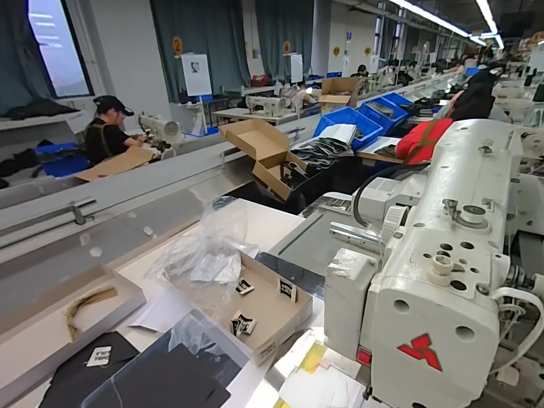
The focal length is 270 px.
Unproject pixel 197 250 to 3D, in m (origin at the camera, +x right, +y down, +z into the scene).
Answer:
(-0.171, 0.105, 0.618)

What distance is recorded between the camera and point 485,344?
21.9 centimetres

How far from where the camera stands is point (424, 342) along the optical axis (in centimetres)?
24.8

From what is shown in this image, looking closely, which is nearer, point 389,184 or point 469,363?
point 469,363

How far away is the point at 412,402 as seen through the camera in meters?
0.30

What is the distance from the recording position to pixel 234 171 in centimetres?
160.5

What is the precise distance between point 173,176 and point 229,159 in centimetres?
39.3

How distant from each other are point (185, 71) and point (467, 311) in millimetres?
2498

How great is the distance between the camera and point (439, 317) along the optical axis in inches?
9.30

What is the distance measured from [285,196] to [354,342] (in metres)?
1.18

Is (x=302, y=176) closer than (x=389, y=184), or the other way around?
(x=389, y=184)

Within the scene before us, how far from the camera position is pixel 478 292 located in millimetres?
242

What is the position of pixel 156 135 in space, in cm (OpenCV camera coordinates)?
(-104.3, -62.0, 245.2)

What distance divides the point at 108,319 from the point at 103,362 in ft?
0.26

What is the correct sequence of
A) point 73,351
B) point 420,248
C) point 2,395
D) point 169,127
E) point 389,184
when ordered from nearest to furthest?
point 420,248 → point 2,395 → point 73,351 → point 389,184 → point 169,127

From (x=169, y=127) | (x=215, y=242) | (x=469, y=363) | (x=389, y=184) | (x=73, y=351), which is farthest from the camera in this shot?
(x=169, y=127)

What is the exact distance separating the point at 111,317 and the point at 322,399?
0.43 meters

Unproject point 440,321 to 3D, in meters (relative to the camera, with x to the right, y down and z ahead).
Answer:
(0.147, 0.103, 0.237)

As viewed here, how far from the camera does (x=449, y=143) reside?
2.179 feet

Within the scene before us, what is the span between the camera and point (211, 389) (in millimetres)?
421

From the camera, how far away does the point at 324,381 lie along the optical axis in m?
0.43

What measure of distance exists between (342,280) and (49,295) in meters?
0.68
